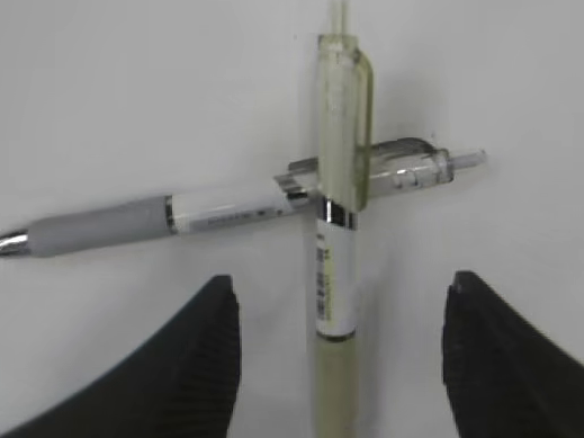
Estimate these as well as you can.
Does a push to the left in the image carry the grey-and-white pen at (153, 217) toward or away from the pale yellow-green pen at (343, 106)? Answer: Away from.
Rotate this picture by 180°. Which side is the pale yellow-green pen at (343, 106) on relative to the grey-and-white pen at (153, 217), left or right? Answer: Left.
